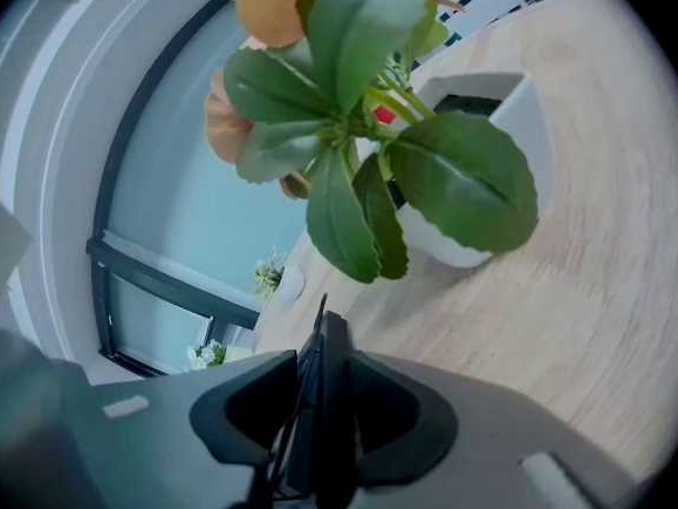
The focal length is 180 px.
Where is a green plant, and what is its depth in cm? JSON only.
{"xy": [267, 273], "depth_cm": 29.3}
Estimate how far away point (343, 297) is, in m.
0.190
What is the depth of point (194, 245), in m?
0.775
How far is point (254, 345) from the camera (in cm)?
49.4
